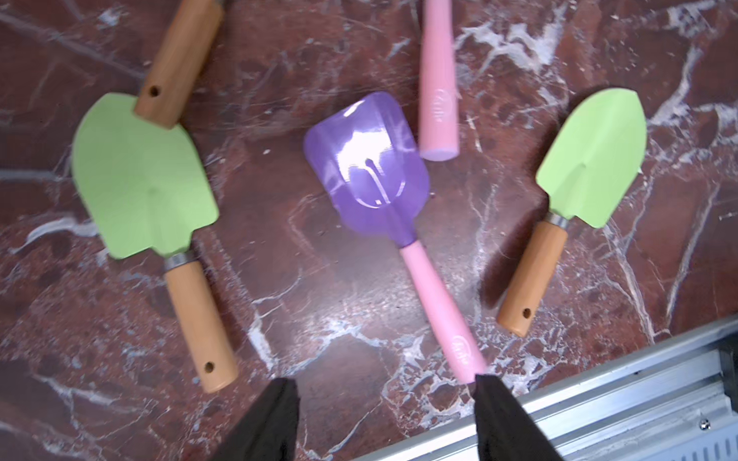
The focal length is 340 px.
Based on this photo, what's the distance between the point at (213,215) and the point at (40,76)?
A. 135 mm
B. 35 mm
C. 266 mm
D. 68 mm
A
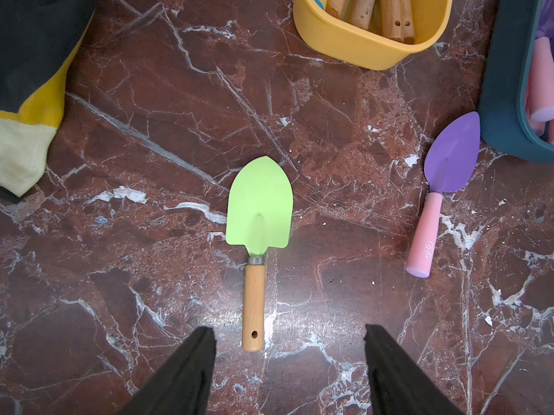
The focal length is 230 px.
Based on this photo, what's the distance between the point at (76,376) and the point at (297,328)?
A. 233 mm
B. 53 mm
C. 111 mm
A
